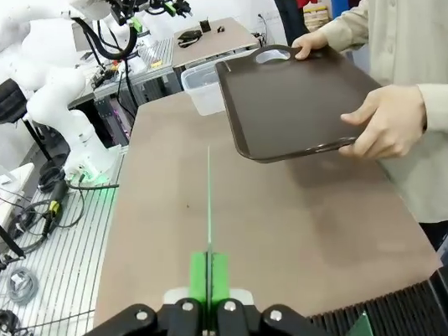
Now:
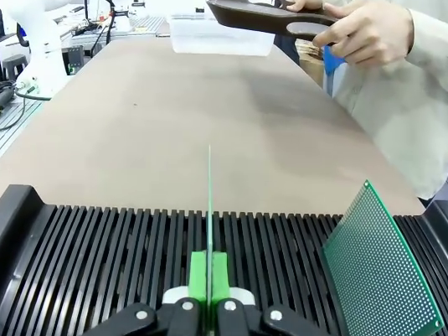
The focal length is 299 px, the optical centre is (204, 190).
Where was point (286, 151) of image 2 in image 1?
[321, 234]
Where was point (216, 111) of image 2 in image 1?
[257, 199]
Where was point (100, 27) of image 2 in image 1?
[116, 73]
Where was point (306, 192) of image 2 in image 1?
[338, 277]
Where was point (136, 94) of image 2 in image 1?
[184, 191]
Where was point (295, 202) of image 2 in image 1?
[330, 290]
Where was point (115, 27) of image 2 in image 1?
[131, 70]
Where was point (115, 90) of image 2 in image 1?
[165, 189]
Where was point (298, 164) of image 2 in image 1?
[331, 247]
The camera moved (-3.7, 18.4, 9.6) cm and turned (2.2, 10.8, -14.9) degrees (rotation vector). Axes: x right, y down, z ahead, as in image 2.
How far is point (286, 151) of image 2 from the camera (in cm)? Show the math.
In image 1: (321, 234)
Lens distortion: too large to triangulate
Depth by eye ≈ 40.4 cm
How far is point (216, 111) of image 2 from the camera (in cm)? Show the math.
In image 1: (257, 199)
Lens distortion: small
With the camera's turn undone = (257, 199) rotated by (-2.2, -10.8, 14.9) degrees = (195, 216)
Shift in y = 216 − 111 = 105 px
Pixels from centre = 216 − 190 = 26 px
Depth = (focal length × move down − pixels from centre × move ahead) ÷ shift = (299 × 18.4 − 26 × 9.6) ÷ 105 = (5501.6 − 249.6) ÷ 105 = 5252 ÷ 105 = 50.0 cm
